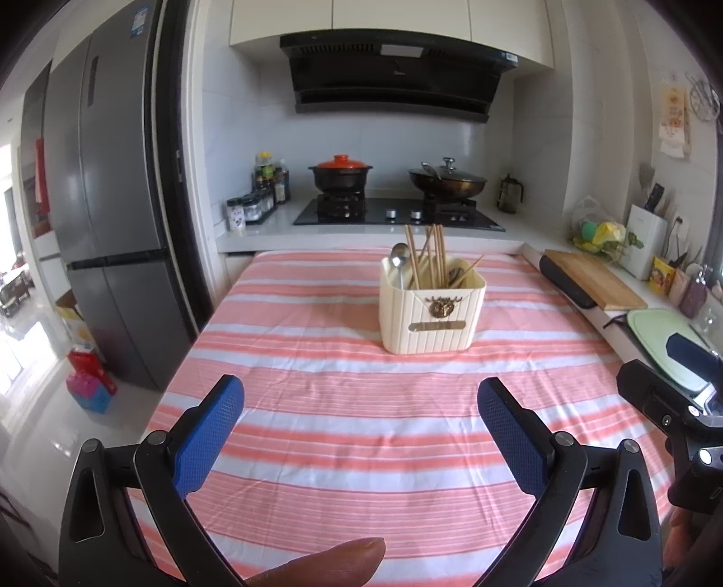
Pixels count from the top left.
(1) Do you think the spot at pixel [342, 71] or the spot at pixel [292, 503] is closer to the camera? Reply in plain English.
Solution: The spot at pixel [292, 503] is nearer.
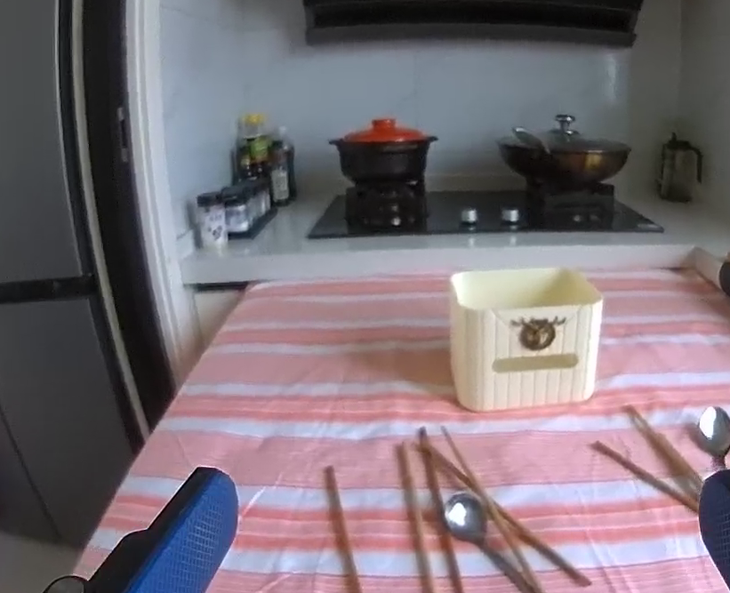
(2) Do you think the spot at pixel [284, 580] or the spot at pixel [214, 176] is closer to the camera? Reply in plain English.
Solution: The spot at pixel [284, 580] is nearer.
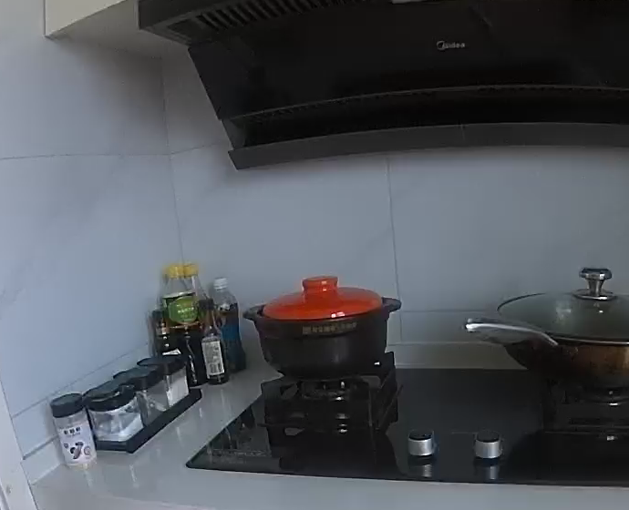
(3) Do you think the spot at pixel [228, 164] or the spot at pixel [69, 77] is closer to the camera? Reply in plain English.
Solution: The spot at pixel [69, 77] is nearer.
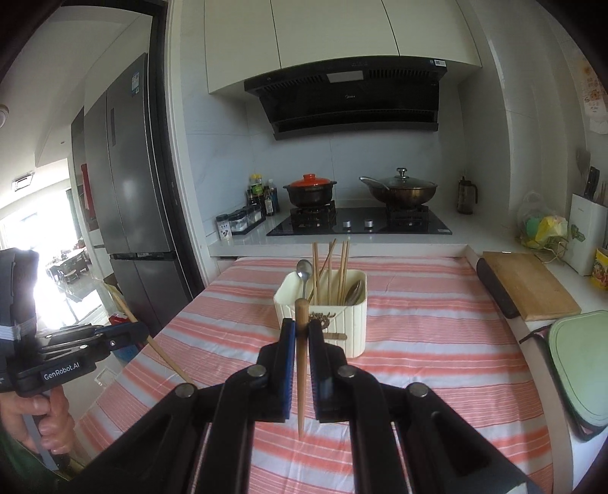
(4) Do you think the spot at pixel [340, 447] or the spot at pixel [246, 202] is closer to the camera? Reply in plain English.
Solution: The spot at pixel [340, 447] is nearer.
